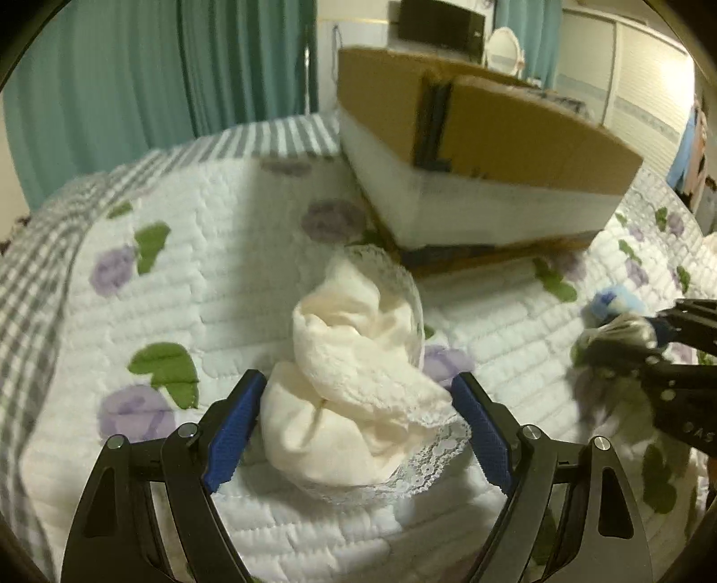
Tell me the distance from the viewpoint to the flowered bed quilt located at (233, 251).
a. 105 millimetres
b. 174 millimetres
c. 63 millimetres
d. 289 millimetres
b.
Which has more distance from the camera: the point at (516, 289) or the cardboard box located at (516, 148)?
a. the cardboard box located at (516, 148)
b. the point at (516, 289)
b.
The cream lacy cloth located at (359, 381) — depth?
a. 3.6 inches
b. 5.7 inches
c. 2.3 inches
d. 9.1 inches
a.
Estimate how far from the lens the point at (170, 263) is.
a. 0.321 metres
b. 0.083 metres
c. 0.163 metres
c.
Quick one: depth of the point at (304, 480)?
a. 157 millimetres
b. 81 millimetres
b.
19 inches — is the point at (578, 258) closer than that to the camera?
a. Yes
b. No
a.
